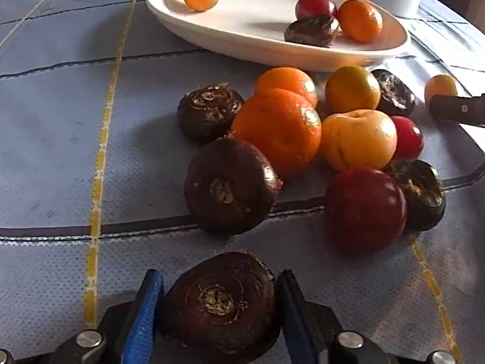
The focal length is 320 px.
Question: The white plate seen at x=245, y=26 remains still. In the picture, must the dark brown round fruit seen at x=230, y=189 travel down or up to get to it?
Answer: up

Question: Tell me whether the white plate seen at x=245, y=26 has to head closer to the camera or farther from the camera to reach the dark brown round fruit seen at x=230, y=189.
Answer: closer

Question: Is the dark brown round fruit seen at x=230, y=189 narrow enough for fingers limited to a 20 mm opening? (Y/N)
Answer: N

